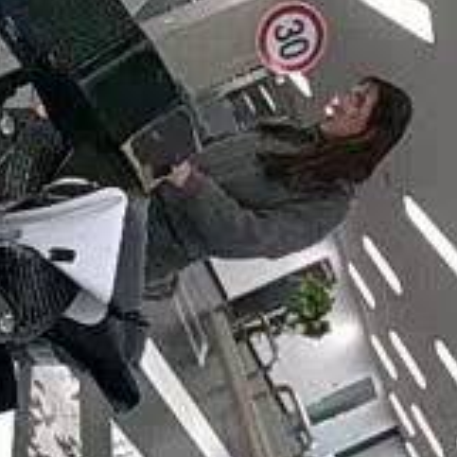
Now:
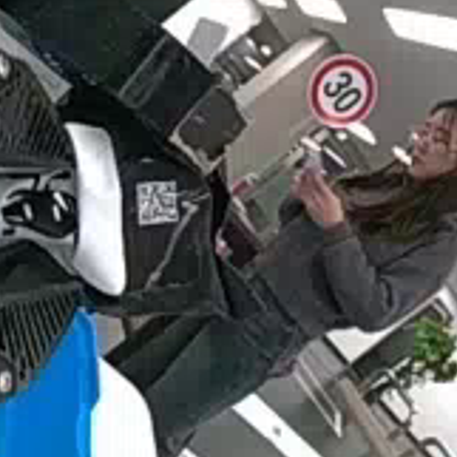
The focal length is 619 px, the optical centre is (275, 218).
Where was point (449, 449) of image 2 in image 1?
[300, 399]
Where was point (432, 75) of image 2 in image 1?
[382, 48]
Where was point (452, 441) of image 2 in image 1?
[304, 392]
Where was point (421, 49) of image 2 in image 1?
[379, 19]
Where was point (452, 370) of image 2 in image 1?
[322, 328]
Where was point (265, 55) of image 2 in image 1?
out of view
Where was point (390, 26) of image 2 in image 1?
out of view
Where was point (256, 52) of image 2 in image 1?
out of view
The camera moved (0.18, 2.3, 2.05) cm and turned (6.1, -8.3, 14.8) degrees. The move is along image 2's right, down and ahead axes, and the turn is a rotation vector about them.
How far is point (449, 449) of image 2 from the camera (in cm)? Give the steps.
Same point in image 1: (300, 399)
Lens distortion: small
With the camera's turn undone = (300, 399) rotated by (-6.1, 8.3, -14.8) degrees = (450, 452)
Disparity in y = 452 - 449 = 3 px, too small to triangulate
Depth ~ 713.2 cm
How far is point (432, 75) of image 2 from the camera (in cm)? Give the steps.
Same point in image 1: (382, 48)
Lens distortion: small
With the camera's turn undone = (382, 48) rotated by (-6.1, 8.3, -14.8) degrees = (433, 79)
Disparity in y = 79 - 75 = 4 px, too small to triangulate
Depth ~ 476.7 cm
